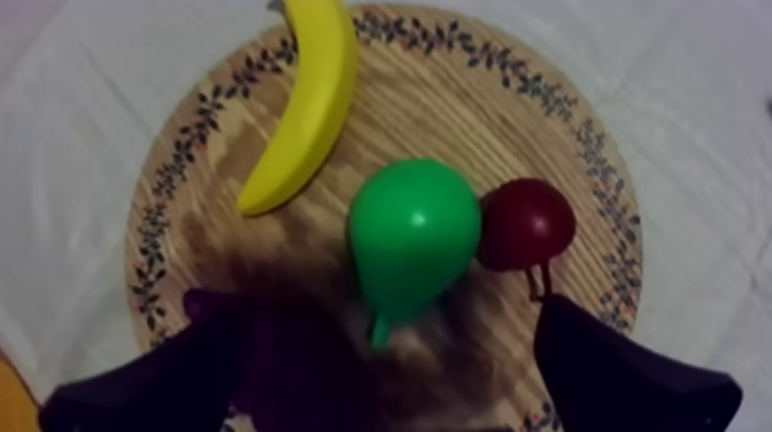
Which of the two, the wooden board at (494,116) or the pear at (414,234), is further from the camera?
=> The wooden board
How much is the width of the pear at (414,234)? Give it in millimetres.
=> About 62 mm
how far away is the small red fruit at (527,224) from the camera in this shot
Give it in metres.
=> About 0.213 m
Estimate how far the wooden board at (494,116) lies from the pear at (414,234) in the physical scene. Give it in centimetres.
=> About 11.0 cm
